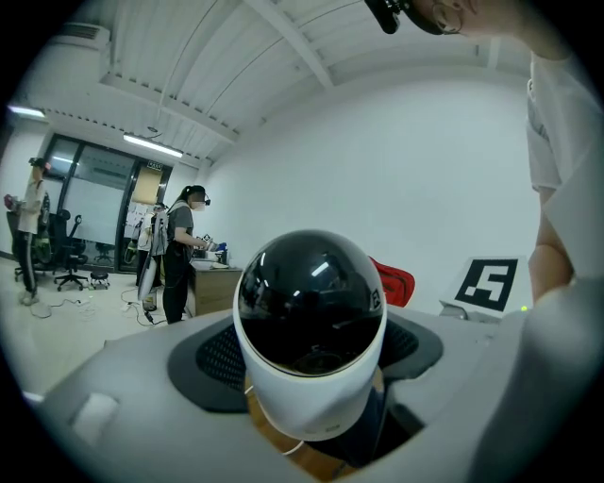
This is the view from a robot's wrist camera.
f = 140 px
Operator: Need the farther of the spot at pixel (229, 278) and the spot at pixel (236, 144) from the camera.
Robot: The spot at pixel (236, 144)
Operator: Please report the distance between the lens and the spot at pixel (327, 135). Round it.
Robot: 3 ft
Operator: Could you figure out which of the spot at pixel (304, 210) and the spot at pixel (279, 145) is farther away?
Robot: The spot at pixel (279, 145)
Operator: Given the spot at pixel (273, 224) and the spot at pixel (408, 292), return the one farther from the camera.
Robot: The spot at pixel (273, 224)
